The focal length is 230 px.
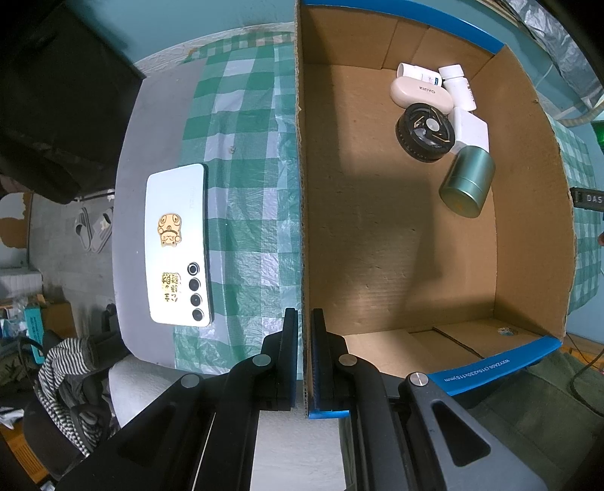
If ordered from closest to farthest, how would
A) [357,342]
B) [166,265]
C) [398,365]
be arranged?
[398,365]
[357,342]
[166,265]

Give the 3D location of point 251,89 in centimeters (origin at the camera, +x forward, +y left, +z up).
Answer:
(20.3, 5.3, 17.9)

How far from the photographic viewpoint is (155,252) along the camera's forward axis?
20.2 centimetres

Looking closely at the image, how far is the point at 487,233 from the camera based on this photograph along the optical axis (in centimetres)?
19.3

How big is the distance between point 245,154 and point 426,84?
206mm

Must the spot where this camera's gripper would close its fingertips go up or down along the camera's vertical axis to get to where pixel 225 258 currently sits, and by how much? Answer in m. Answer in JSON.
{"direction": "up", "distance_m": 0.031}

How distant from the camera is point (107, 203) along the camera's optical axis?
0.925 metres

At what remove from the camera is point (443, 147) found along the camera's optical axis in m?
0.169

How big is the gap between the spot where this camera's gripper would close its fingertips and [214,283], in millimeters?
108

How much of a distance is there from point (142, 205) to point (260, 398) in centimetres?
23.7

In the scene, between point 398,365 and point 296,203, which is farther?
point 296,203

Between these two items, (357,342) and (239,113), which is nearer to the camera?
(357,342)

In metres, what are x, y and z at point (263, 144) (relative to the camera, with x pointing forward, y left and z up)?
(0.202, 0.036, 0.105)

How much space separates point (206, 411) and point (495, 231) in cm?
29.7

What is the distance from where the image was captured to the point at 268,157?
0.202 meters

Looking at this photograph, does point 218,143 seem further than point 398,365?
Yes

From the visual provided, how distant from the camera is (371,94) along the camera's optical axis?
197 millimetres

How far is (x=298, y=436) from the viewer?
486 millimetres

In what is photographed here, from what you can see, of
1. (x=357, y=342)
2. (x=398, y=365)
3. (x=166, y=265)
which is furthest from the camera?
(x=166, y=265)

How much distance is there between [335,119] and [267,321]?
0.204 meters

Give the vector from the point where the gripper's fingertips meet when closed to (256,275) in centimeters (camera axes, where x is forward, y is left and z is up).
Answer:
(7.2, 3.9, 1.6)

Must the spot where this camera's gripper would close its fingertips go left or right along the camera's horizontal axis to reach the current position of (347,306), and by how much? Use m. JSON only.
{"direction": "right", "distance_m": 0.042}

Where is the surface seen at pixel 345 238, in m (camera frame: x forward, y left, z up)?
(0.200, -0.039, 0.013)

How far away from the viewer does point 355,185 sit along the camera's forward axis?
19.9 centimetres

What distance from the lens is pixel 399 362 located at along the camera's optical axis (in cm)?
13.7

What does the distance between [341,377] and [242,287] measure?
14.5 centimetres

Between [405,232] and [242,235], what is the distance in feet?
0.490
